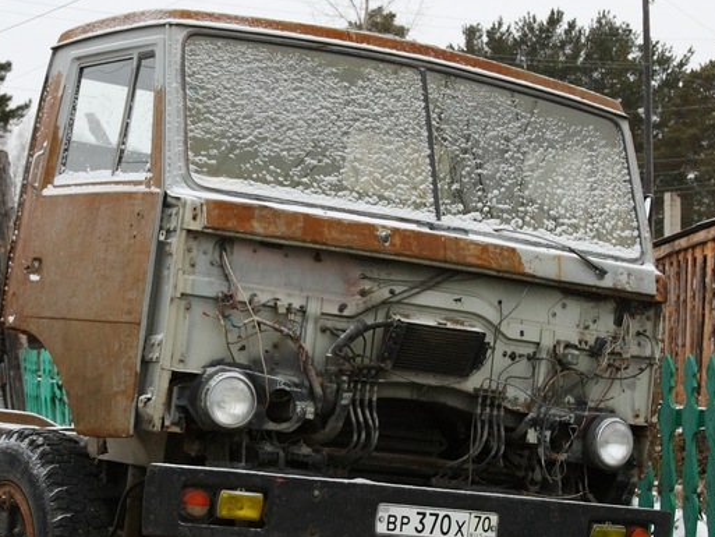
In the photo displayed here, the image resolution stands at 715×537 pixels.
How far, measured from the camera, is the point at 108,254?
5961 mm

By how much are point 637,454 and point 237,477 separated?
193cm

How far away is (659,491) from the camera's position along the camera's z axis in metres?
7.62

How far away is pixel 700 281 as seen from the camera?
21.0 metres

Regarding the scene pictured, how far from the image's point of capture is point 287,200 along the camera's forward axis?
19.5 ft

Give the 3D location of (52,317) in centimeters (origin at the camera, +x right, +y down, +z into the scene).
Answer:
(-124, 20, 632)

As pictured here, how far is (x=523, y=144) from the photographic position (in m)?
6.78

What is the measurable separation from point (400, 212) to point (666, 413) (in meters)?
2.14

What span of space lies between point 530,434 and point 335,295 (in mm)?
978

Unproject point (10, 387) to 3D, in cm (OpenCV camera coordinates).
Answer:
(-299, 102, 1343)

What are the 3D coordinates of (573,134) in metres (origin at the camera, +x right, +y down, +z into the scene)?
(0.94, -0.59, 7.04)

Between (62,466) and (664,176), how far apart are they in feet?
139

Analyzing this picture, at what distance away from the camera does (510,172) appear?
21.8ft

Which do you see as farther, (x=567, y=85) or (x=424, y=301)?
(x=567, y=85)

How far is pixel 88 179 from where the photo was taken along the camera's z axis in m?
6.43

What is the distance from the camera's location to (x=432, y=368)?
5.91 m

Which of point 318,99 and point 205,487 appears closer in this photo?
point 205,487

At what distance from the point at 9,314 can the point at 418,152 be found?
75.2 inches

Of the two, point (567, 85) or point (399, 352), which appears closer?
point (399, 352)

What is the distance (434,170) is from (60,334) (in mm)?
1640

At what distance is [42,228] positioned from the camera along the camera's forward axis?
260 inches
